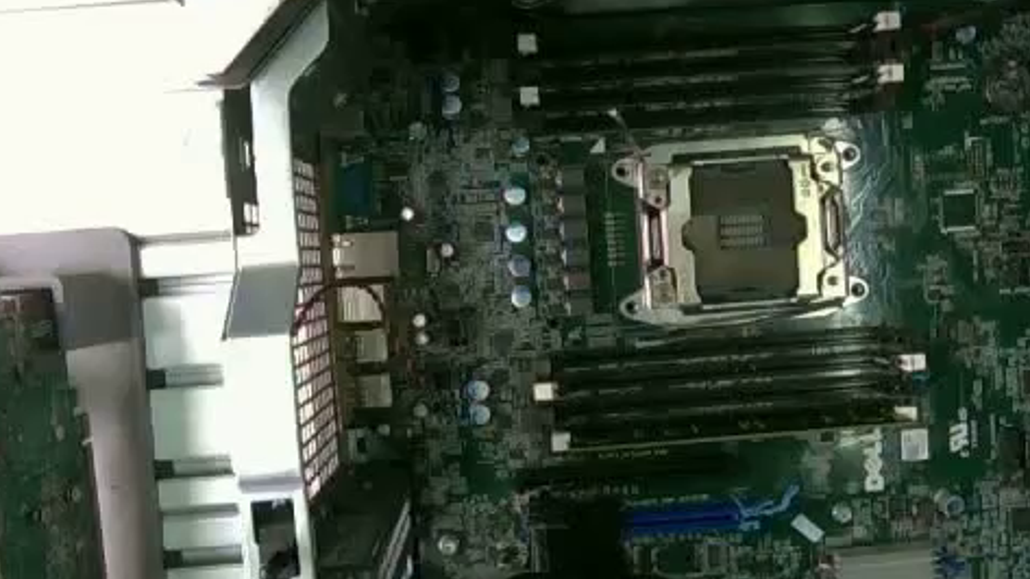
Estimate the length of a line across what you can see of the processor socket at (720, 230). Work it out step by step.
Real size ~ 8.3 cm
Edges: (641, 236), (843, 223)
Apparent size = sqrt((843 - 641)**2 + (236 - 223)**2) = 202 px
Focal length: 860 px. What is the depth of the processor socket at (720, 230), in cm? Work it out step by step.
Distance = focal length * real size / apparent size = 860 * 8.3 / 202 = 35.3 cm
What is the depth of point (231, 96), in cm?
21.6
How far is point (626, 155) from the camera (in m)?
0.350
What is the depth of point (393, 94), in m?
0.349
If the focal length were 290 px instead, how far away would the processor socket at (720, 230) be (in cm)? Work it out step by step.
Distance = focal length * real size / apparent size = 290 * 8.3 / 202 = 11.9 cm
